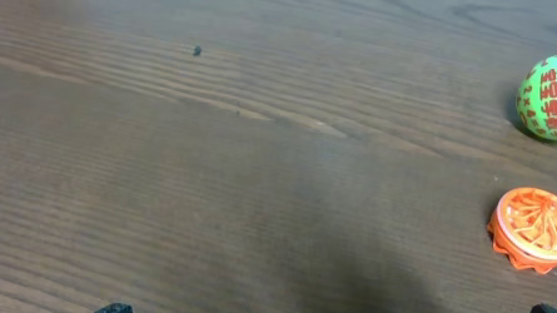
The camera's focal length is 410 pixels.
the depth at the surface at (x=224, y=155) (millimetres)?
298 millimetres.
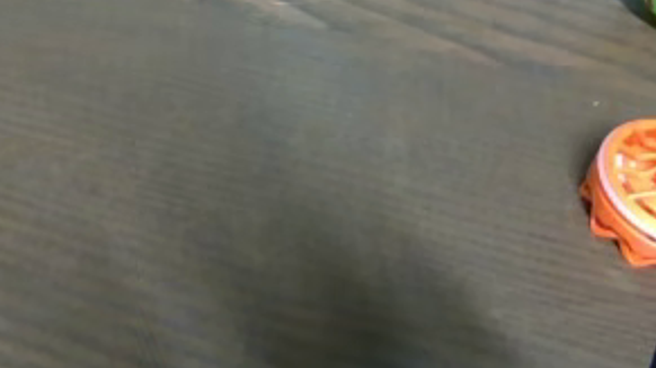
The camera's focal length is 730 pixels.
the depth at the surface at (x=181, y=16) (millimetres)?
303 millimetres.
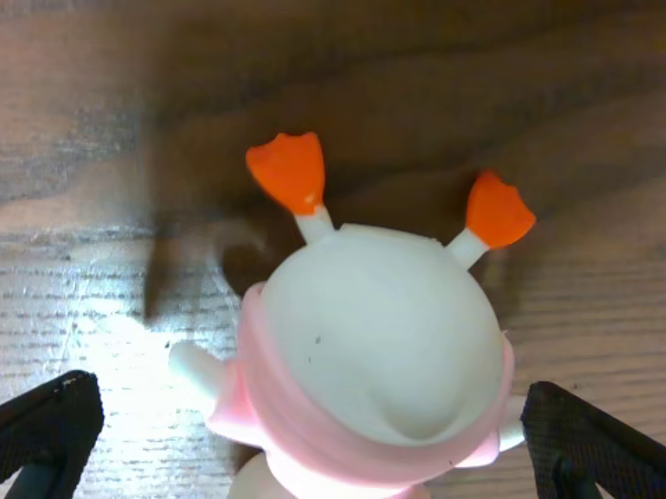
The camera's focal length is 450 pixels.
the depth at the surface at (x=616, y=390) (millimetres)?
131 millimetres.
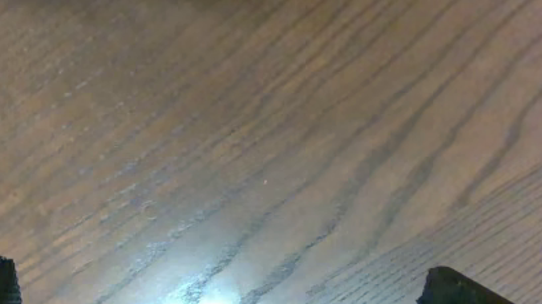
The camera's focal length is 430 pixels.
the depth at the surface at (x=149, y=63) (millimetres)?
190 millimetres.
